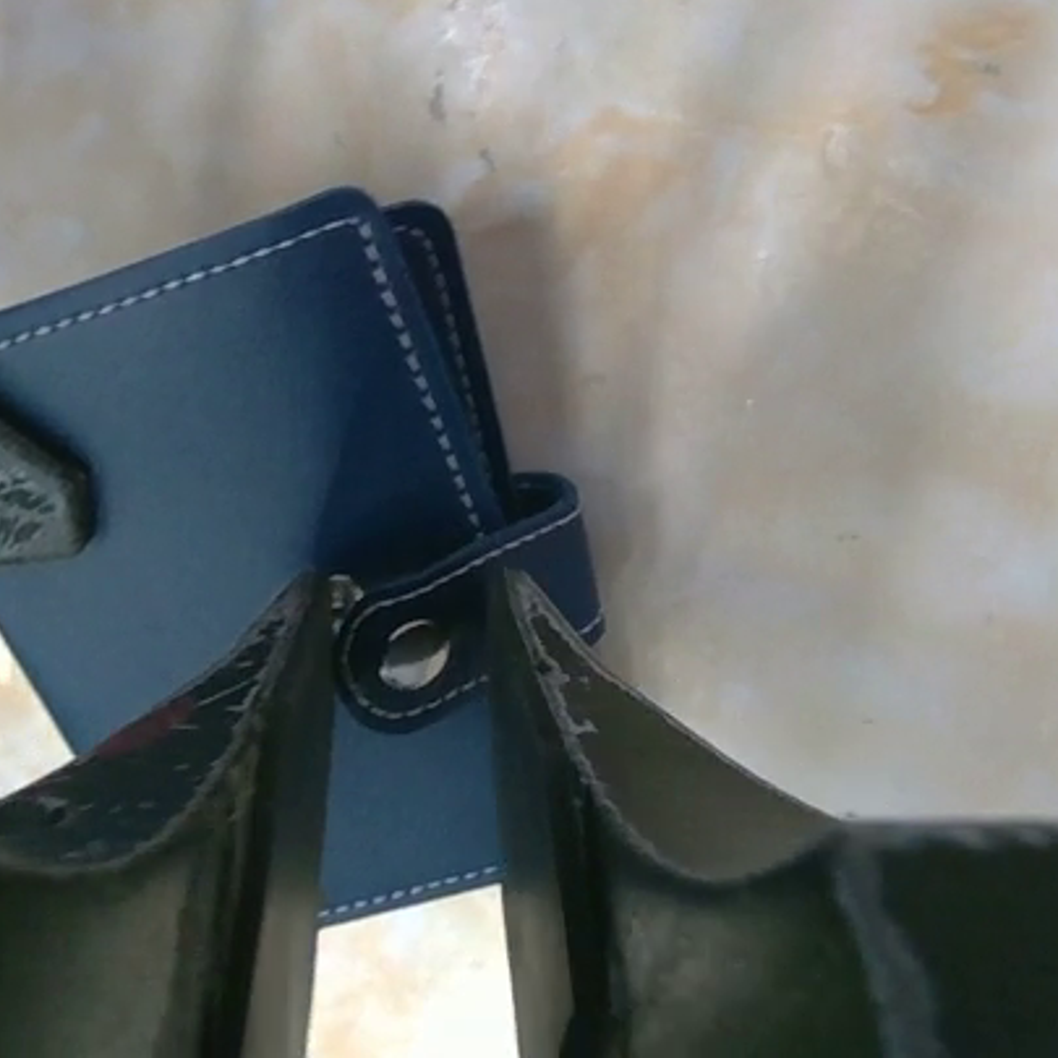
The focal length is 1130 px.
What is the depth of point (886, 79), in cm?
13.8
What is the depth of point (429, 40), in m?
0.17
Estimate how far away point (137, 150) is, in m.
0.20
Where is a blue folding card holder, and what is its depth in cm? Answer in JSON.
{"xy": [254, 377], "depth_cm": 14.1}
